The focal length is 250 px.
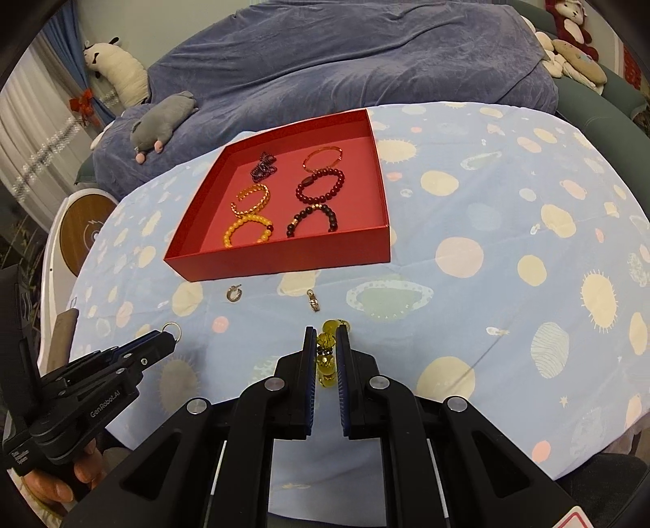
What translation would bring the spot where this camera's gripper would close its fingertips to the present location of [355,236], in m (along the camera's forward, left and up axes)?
(0.068, -0.022, 0.065)

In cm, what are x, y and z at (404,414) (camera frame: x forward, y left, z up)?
(6.4, -2.3, -4.2)

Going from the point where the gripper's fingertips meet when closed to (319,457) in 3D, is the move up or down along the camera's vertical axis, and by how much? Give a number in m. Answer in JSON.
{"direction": "down", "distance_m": 0.103}

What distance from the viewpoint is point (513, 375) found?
5.65 inches

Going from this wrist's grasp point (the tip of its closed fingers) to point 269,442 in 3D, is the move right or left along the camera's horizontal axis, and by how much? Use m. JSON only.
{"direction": "left", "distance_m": 0.017}

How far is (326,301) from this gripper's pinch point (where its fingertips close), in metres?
0.095

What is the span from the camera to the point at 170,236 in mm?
351

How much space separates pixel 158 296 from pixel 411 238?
1.061 ft

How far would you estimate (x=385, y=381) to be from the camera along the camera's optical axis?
3.15 inches

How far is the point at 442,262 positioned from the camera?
212 millimetres

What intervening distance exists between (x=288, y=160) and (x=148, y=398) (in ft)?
1.262

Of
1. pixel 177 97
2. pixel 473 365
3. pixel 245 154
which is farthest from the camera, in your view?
pixel 177 97

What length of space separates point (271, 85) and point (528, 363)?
46.61 inches

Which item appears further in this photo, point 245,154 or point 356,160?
point 245,154

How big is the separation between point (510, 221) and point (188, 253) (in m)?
0.378

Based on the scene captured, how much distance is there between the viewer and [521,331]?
158 mm

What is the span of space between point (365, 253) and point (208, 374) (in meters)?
0.189

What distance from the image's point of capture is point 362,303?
8.40 inches

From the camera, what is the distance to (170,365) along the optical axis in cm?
22.9

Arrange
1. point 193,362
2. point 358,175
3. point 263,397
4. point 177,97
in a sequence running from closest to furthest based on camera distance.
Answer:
point 263,397 < point 193,362 < point 358,175 < point 177,97

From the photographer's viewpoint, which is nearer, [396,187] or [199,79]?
[396,187]

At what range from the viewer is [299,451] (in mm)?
159

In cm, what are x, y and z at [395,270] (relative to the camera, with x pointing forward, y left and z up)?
(22.1, -6.2, 0.2)

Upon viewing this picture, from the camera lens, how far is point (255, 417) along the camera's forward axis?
63 mm

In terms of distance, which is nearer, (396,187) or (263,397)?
(263,397)

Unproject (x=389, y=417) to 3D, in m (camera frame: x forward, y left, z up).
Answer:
(0.064, -0.019, -0.042)

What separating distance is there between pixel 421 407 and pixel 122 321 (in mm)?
409
